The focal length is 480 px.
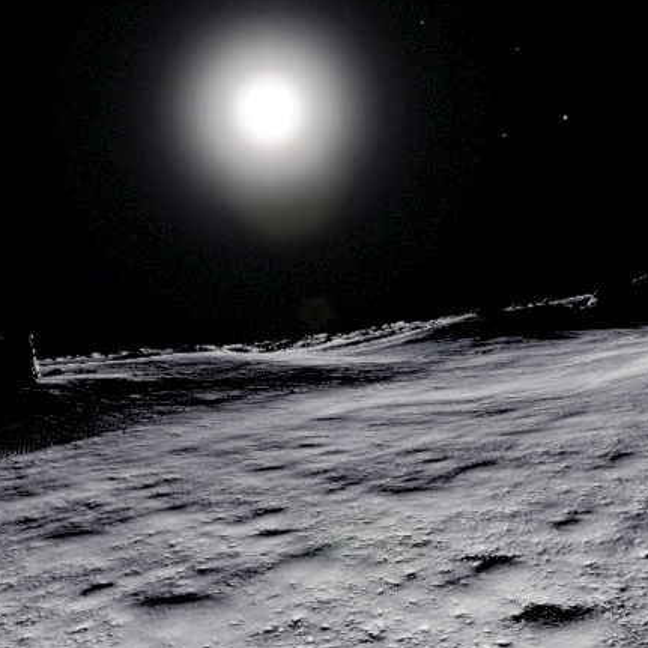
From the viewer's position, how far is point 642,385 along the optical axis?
1269 centimetres

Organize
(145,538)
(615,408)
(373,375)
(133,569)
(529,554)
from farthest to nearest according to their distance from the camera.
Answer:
(373,375) > (615,408) > (145,538) > (133,569) > (529,554)

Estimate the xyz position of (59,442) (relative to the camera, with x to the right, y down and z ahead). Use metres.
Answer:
(-9.71, 4.50, 17.45)

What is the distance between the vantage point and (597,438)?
29.0 ft

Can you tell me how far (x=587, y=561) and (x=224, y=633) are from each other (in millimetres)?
3618

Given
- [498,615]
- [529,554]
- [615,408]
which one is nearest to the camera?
[498,615]

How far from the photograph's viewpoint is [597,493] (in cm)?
634

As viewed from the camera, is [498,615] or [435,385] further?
[435,385]

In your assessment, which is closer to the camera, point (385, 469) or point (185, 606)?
point (185, 606)

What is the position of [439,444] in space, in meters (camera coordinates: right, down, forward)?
(2.69, 2.86, 10.86)

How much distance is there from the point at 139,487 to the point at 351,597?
7615 mm

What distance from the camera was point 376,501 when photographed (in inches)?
299

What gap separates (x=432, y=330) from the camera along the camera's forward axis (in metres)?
44.5

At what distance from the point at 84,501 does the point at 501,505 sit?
8601 millimetres

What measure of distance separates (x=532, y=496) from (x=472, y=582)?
263 cm

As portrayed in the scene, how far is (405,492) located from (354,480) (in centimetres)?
147

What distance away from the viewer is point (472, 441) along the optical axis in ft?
35.1

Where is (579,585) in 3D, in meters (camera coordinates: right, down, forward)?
(2.34, 2.42, 4.16)

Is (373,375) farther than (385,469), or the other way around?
(373,375)

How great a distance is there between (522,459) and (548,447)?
0.80 m

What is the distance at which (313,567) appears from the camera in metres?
5.44

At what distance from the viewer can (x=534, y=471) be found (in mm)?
7714

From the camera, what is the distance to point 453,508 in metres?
6.67
